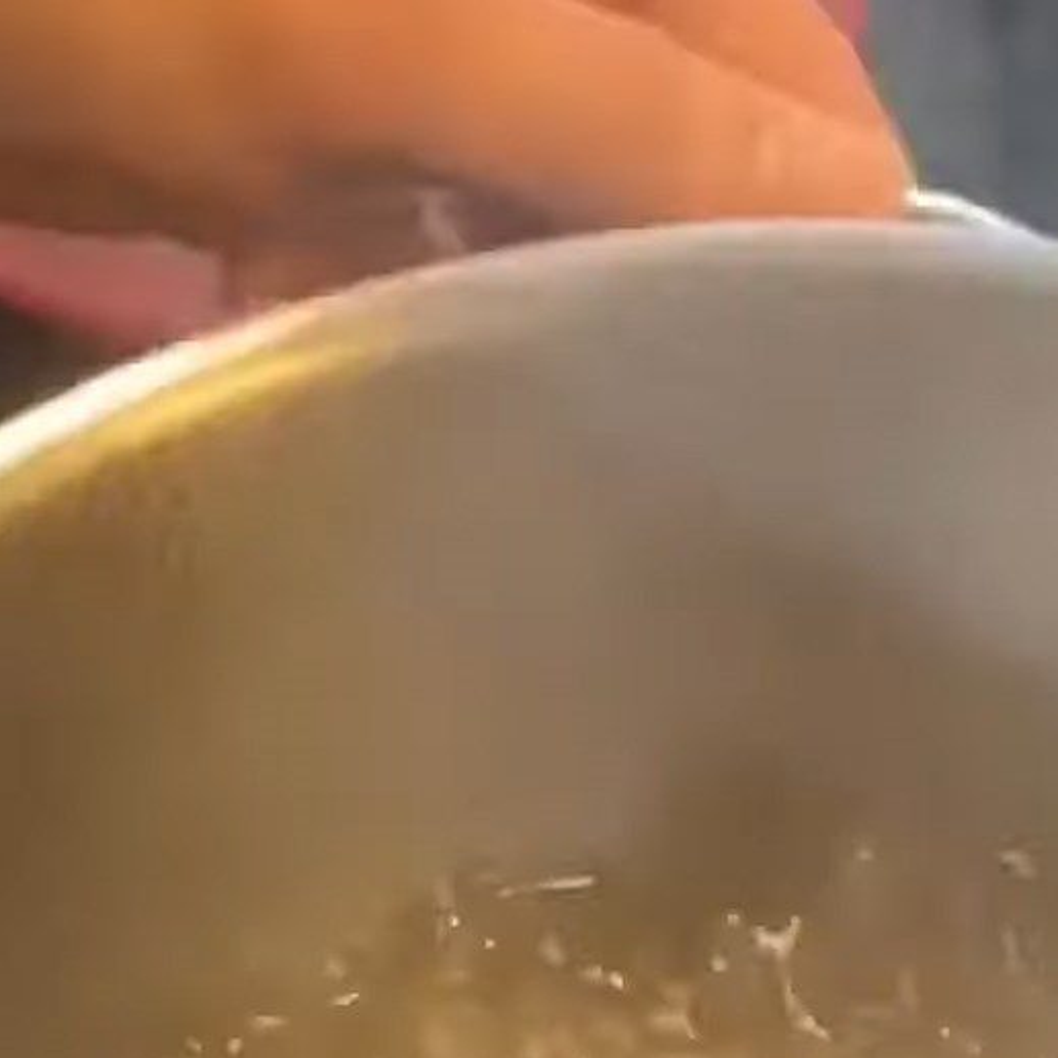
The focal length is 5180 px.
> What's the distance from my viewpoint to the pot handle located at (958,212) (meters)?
About 0.651 m
